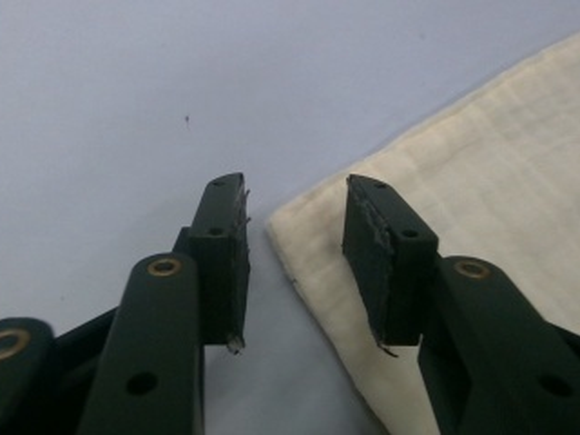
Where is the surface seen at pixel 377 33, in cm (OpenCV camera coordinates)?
(3.4, -7.1, 15.4)

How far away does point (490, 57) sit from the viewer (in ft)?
0.493

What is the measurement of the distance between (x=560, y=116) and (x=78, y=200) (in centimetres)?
16.6

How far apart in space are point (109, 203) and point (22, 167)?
35mm

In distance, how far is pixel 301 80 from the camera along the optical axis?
0.144m

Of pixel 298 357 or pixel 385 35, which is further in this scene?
pixel 385 35

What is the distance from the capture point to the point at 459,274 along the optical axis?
0.240ft

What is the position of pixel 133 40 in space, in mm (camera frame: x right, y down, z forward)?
(-61, -69, 150)

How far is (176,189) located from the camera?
0.125 metres

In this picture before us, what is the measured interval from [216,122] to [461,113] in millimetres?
85

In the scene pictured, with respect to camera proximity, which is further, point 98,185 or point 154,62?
point 154,62

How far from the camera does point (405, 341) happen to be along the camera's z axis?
3.20 inches

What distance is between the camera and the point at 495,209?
0.410ft

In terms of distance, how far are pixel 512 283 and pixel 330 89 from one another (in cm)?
9.6

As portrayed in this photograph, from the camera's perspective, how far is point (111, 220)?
120 mm

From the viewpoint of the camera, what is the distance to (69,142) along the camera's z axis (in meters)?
0.131

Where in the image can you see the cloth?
[521, 182]

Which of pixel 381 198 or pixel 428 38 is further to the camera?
pixel 428 38
